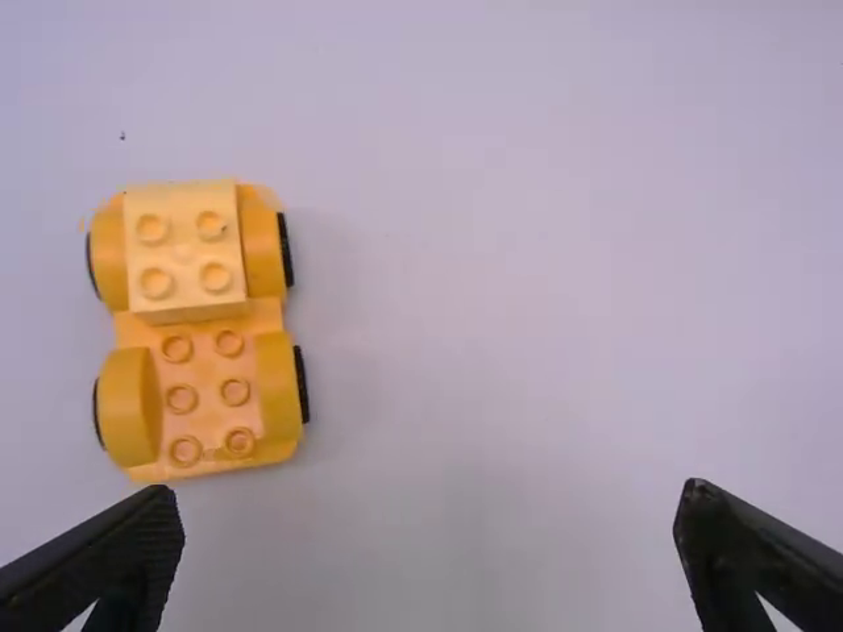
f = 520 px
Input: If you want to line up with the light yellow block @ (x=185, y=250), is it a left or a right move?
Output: The light yellow block @ (x=185, y=250)? left.
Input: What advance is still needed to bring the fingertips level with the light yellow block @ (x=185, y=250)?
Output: The light yellow block @ (x=185, y=250) is 7.3 centimeters ahead.
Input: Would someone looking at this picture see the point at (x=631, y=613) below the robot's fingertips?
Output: Yes.
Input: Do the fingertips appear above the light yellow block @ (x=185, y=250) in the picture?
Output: No.
